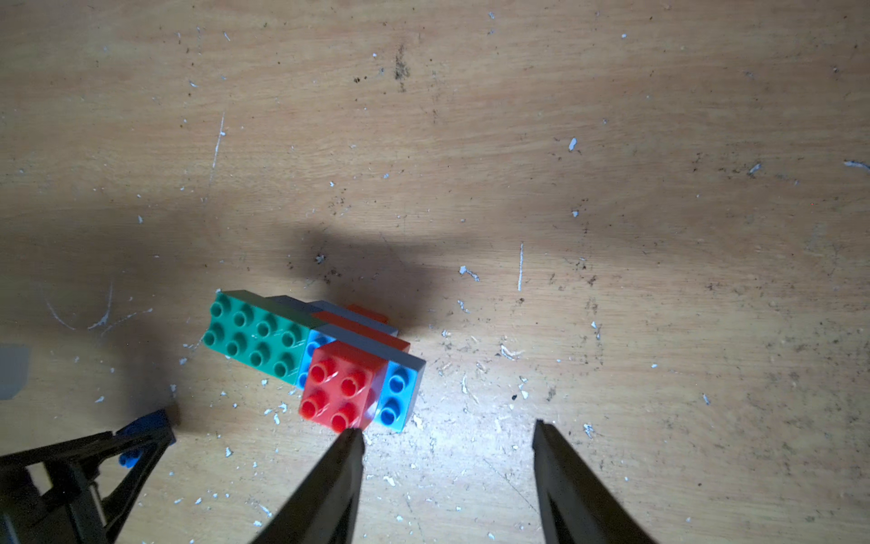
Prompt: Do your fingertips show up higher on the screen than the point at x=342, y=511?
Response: Yes.

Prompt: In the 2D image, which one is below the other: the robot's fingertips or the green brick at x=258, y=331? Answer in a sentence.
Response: In the 2D image, the robot's fingertips are below the green brick at x=258, y=331.

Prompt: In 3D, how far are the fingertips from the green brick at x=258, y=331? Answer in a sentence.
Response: Measured from the fingertips, the green brick at x=258, y=331 is 122 millimetres away.

